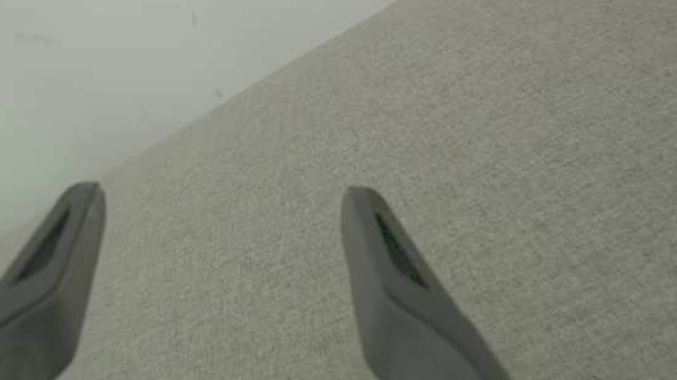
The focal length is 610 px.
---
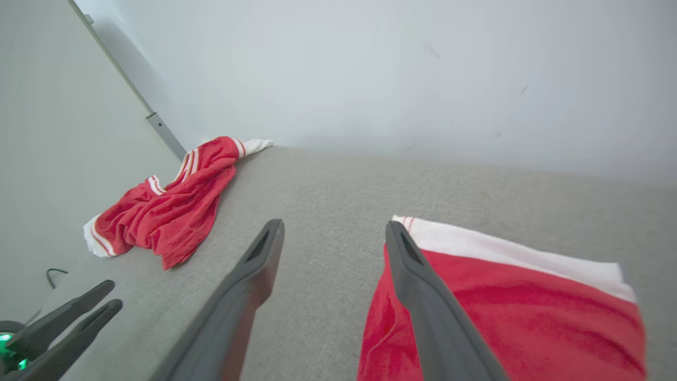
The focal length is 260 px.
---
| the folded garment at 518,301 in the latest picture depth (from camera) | 156 millimeters |
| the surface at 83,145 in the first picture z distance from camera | 699 millimeters |
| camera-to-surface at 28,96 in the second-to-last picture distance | 644 millimeters |
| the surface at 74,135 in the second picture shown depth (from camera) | 813 millimeters |
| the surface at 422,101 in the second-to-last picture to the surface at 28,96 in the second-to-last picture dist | 527 millimeters |
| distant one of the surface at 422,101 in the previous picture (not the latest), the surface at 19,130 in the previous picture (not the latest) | the surface at 19,130 in the previous picture (not the latest) |
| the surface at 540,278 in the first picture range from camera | 209 millimeters |
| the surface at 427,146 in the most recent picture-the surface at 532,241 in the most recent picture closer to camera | the surface at 532,241 in the most recent picture |
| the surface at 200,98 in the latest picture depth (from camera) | 960 millimeters |
